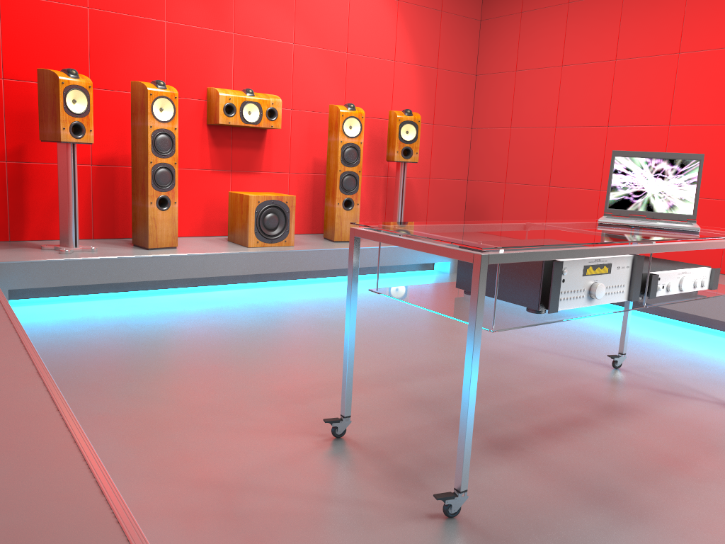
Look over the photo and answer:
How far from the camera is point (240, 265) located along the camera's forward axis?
410cm

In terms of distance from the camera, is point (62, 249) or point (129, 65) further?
point (129, 65)

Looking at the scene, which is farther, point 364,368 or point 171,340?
point 171,340

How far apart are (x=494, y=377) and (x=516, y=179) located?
341 cm

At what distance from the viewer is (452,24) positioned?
577 cm

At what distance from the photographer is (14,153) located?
3.94 meters

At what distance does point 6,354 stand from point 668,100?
447cm

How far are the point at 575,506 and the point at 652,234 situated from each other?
934 mm

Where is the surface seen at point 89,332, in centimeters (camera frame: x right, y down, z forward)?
(-130, 29, 300)

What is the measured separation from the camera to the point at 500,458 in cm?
193

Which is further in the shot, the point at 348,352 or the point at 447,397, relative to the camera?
the point at 447,397

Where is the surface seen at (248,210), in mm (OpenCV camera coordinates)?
(-777, -416, 4269)

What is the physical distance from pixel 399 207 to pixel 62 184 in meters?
2.52

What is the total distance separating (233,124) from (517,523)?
142 inches

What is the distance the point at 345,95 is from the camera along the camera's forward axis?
207 inches

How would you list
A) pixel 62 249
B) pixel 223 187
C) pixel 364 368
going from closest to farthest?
pixel 364 368
pixel 62 249
pixel 223 187

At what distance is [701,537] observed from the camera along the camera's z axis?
1.56 metres

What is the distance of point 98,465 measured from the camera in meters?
1.24

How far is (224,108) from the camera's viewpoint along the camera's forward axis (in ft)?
14.5

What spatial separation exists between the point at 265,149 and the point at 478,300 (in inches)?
147

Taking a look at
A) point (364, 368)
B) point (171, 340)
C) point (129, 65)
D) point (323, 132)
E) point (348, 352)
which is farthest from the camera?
point (323, 132)

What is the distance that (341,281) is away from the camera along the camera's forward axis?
461cm

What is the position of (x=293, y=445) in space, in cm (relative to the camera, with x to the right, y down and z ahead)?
(-21, 54, 194)
